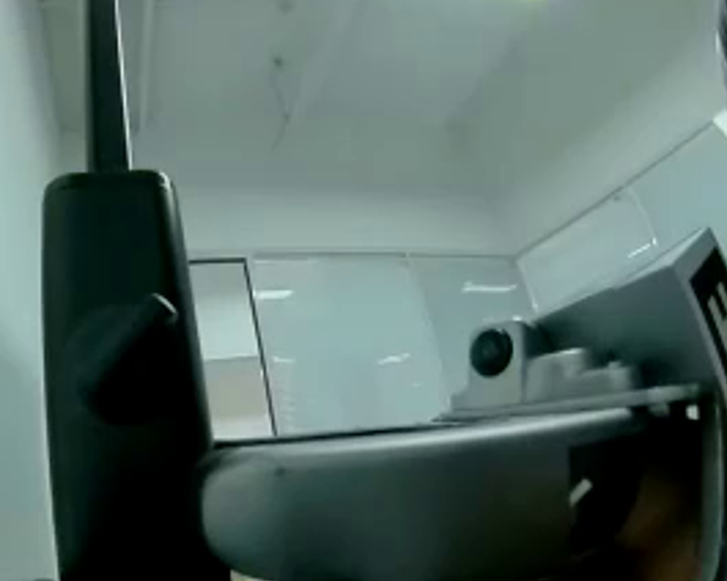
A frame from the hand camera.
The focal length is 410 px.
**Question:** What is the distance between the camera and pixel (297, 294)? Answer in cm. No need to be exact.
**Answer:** Roughly 227 centimetres.

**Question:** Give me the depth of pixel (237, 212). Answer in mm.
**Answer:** Roughly 2276 millimetres.

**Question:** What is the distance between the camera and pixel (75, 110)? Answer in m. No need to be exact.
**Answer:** Roughly 1.87 metres.

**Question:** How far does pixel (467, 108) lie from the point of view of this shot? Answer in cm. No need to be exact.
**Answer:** Roughly 324 centimetres.

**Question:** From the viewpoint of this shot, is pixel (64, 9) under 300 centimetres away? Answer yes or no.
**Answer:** Yes.

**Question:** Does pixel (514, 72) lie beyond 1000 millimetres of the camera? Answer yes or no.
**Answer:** Yes.

